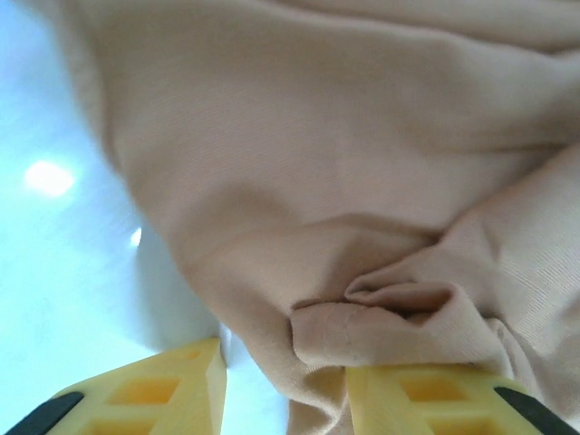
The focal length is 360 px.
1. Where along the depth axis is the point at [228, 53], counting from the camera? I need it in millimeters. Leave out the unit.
67
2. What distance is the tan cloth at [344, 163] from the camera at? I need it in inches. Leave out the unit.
3.0
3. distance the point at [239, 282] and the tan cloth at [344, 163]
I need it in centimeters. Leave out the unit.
3.5
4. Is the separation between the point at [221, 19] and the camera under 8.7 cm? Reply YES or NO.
YES
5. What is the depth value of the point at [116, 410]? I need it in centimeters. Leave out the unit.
5.8
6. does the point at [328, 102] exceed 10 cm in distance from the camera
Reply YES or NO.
NO
